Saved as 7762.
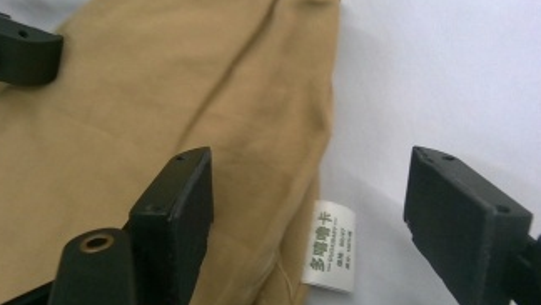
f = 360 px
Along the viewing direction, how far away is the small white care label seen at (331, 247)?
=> The depth at the small white care label seen at (331, 247) is 4.6 inches.
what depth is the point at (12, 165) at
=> The point at (12, 165) appears at a camera distance of 5.5 inches.
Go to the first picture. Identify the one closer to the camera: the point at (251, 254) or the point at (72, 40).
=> In the depth comparison of the point at (251, 254) and the point at (72, 40), the closer one is the point at (251, 254).
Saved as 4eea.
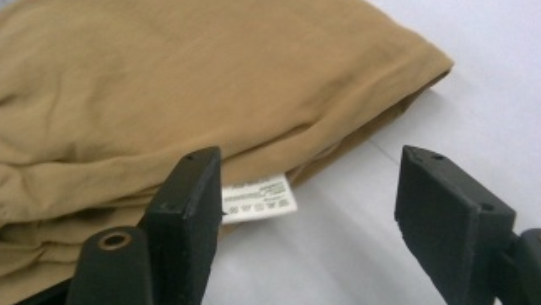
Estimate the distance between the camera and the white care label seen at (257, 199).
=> Looking through the camera, the white care label seen at (257, 199) is about 4.3 inches away.
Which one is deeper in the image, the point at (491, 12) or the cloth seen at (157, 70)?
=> In this photo, of the cloth seen at (157, 70) and the point at (491, 12), the more distant one is the point at (491, 12).
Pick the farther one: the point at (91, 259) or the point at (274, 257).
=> In terms of distance to the camera, between the point at (91, 259) and the point at (274, 257) the larger belongs to the point at (274, 257).
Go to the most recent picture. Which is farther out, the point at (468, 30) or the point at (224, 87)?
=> Between the point at (468, 30) and the point at (224, 87), the more distant from the lens is the point at (468, 30).
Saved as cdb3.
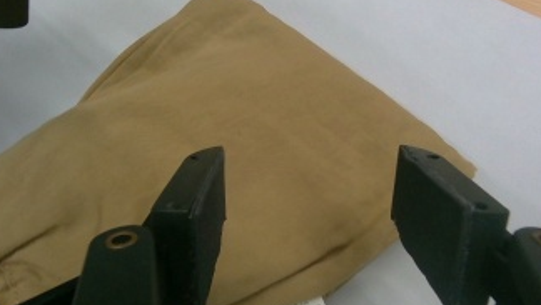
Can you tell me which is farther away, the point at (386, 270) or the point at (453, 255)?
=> Checking the point at (386, 270) against the point at (453, 255), the farther from the camera turns out to be the point at (386, 270).
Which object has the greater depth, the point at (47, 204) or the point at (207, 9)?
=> Of the point at (47, 204) and the point at (207, 9), the one with the larger depth is the point at (207, 9).
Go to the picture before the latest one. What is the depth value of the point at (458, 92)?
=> The point at (458, 92) has a depth from the camera of 6.3 inches.
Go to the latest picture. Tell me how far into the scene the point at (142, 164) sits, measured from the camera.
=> The depth of the point at (142, 164) is 6.0 inches.
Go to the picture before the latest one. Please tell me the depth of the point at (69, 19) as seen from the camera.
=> The range from the camera to the point at (69, 19) is 6.3 inches.
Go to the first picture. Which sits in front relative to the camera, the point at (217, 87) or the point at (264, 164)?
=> Of the point at (264, 164) and the point at (217, 87), the one nearer the lens is the point at (264, 164).
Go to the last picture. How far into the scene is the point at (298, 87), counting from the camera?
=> As far as I can tell, the point at (298, 87) is 6.8 inches from the camera.
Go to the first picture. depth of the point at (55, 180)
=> The point at (55, 180) lies at roughly 5.3 inches from the camera.
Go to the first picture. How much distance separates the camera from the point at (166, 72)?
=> Looking through the camera, the point at (166, 72) is about 6.3 inches away.
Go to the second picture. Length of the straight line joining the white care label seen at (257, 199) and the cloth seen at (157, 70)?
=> distance from the white care label seen at (257, 199) to the cloth seen at (157, 70) is roughly 3.0 inches
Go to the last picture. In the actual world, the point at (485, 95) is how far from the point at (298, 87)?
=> The real-world distance between the point at (485, 95) and the point at (298, 87) is approximately 4.1 inches.
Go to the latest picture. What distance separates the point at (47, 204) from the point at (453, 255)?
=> The vector from the point at (47, 204) to the point at (453, 255) has a length of 5.8 inches.
